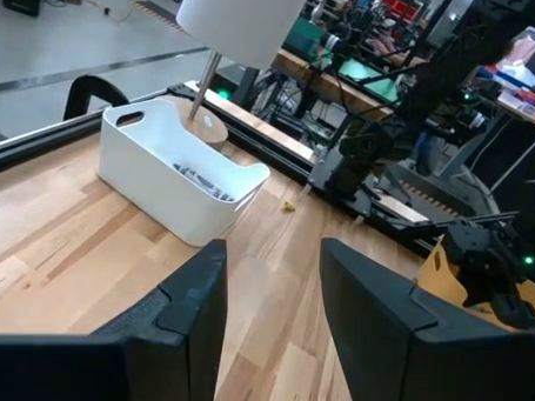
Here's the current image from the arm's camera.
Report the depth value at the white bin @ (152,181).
about 43.9 centimeters

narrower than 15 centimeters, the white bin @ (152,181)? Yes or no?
no

